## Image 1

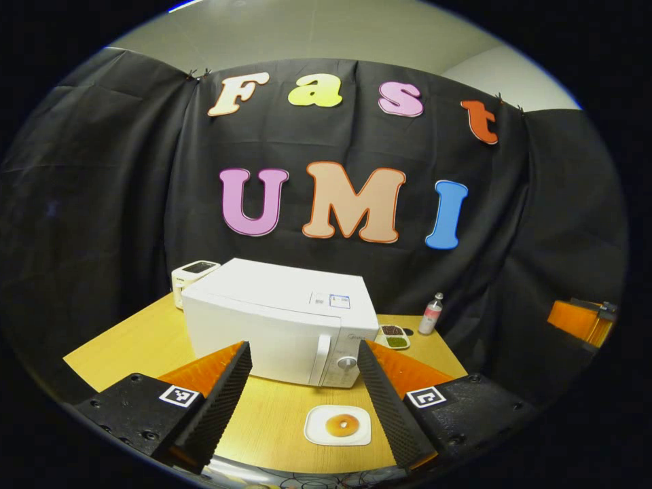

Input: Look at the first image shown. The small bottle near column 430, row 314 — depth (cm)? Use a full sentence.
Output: As far as I can tell, the small bottle near column 430, row 314 is 65.3 centimeters from the camera.
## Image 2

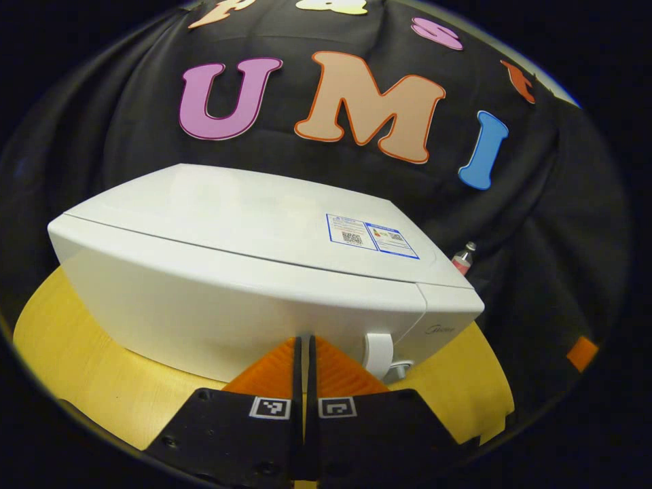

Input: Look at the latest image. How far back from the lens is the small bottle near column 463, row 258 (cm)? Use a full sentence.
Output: The camera sees the small bottle near column 463, row 258 at a depth of 49.3 centimeters.
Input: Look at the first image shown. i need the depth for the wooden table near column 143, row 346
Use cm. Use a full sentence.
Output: As far as I can tell, the wooden table near column 143, row 346 is 37.6 centimeters from the camera.
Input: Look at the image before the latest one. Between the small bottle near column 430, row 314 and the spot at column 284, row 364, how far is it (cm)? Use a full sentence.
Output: Measured in 3D, the distance from the spot at column 284, row 364 to the small bottle near column 430, row 314 is 52.7 centimeters.
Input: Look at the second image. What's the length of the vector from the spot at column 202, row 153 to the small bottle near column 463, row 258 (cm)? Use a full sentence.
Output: A string stretched from the spot at column 202, row 153 to the small bottle near column 463, row 258 would measure 78.7 centimeters.
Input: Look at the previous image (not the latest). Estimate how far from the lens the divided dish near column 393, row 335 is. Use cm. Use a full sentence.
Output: From where the picture was taken, the divided dish near column 393, row 335 is about 65.3 centimeters away.
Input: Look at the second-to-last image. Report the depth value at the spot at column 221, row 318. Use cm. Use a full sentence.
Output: From where the picture was taken, the spot at column 221, row 318 is about 34.7 centimeters away.
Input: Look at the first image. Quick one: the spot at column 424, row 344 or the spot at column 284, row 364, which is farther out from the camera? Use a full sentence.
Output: When the spot at column 284, row 364 and the spot at column 424, row 344 are compared by camera distance, the farther is the spot at column 424, row 344.
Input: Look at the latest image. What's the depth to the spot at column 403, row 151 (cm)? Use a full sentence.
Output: The camera sees the spot at column 403, row 151 at a depth of 48.4 centimeters.
